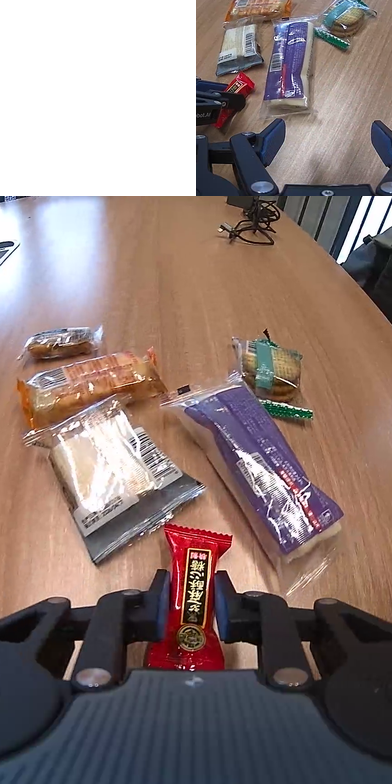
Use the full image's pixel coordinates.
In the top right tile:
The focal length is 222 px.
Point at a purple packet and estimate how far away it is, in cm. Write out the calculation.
Pixel: (292, 59)
Opposite edges: (269, 65), (310, 68)
Size in pixels = √((310 − 269)² + (68 − 65)²) = 41 px
Physical size ≈ 4.7 cm
Distance = focal length × physical size / size in pixels = 222 × 4.7 / 41 = 25.4 cm
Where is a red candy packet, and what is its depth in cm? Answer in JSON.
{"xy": [242, 86], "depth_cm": 24.5}
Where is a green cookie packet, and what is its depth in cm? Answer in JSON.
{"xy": [345, 17], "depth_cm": 28.4}
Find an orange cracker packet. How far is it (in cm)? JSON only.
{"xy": [259, 8], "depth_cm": 31.1}
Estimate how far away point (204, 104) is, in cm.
15.5
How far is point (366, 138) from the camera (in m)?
0.219
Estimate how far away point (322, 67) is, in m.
0.272
